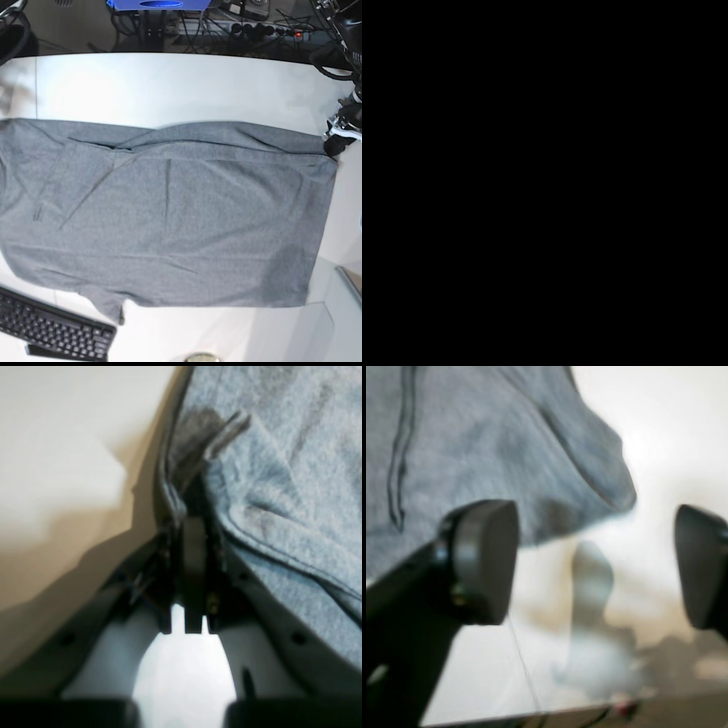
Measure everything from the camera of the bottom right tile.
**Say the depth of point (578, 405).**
7 in

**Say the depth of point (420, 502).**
9 in

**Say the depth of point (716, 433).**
6 in

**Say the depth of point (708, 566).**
3 in

